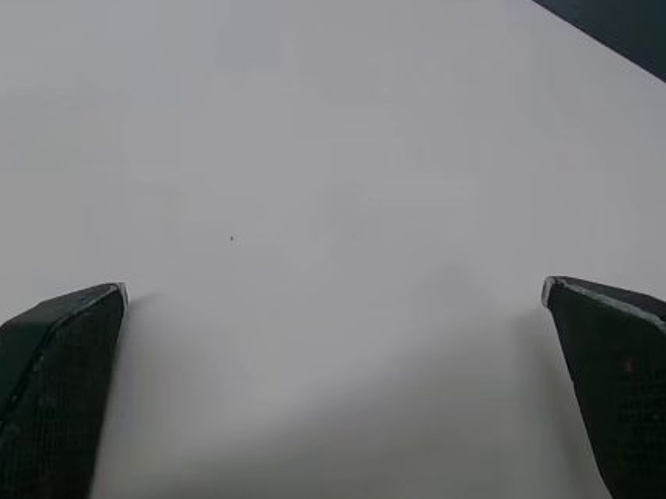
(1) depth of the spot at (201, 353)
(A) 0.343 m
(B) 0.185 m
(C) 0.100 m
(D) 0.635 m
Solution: (C)
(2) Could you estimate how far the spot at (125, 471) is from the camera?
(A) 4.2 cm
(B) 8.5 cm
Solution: (B)
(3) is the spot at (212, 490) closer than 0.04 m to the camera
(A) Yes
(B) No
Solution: (B)
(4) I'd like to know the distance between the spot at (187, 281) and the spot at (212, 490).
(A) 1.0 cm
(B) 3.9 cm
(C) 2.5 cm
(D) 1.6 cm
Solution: (B)
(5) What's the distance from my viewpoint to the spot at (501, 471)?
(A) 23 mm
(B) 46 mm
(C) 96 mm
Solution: (C)
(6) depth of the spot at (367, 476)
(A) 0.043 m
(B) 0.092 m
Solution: (B)
